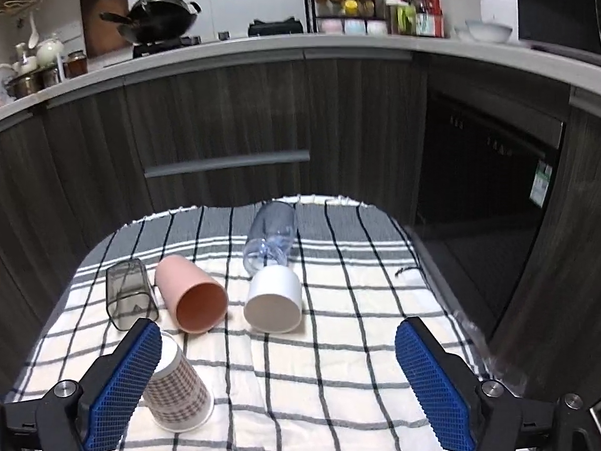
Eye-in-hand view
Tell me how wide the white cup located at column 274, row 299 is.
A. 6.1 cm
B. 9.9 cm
A
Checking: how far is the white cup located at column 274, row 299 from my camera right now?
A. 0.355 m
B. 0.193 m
A
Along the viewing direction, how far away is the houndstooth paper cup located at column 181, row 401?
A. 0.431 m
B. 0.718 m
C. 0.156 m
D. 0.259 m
D
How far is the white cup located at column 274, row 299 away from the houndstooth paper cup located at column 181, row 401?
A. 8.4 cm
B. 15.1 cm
B
